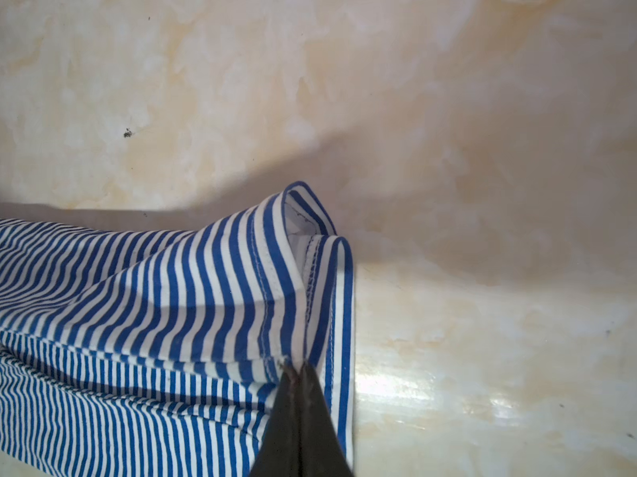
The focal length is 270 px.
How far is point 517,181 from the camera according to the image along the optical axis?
0.128m

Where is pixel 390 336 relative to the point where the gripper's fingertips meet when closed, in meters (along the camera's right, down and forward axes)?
(0.046, 0.002, 0.054)

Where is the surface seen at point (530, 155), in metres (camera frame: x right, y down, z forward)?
(0.095, -0.035, 0.126)

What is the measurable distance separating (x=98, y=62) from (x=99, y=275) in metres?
0.155

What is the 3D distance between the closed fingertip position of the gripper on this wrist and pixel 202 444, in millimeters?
141

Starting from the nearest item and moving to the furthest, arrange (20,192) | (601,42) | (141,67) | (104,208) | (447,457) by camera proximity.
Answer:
(601,42)
(447,457)
(141,67)
(104,208)
(20,192)

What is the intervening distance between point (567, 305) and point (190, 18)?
0.843 ft

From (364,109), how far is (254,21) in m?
0.086

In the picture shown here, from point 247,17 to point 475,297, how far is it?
0.195 meters

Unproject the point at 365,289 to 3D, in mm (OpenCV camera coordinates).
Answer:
(25, 26, 152)

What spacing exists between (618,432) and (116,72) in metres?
0.346

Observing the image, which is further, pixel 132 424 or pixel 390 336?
pixel 132 424

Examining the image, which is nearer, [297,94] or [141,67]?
[297,94]

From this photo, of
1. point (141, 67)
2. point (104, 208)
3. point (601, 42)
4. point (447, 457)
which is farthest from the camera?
point (104, 208)

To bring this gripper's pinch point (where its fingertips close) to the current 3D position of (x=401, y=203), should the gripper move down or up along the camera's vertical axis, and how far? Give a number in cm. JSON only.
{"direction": "up", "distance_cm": 6.4}

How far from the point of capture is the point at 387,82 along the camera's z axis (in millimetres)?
139

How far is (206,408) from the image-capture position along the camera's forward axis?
0.179 metres

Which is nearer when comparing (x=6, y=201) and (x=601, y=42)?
(x=601, y=42)

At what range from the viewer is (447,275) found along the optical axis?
0.460 feet

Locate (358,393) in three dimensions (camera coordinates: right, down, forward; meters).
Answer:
(0.022, 0.083, 0.158)

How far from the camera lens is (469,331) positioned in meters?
0.140

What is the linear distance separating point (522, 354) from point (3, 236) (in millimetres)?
401

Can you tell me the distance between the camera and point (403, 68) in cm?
13.6

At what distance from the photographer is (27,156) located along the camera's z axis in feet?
0.726

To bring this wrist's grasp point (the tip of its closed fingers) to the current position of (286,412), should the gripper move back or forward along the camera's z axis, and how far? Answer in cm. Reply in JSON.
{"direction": "back", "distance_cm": 2.4}

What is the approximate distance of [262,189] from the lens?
6.41 inches

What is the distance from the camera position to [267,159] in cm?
16.0
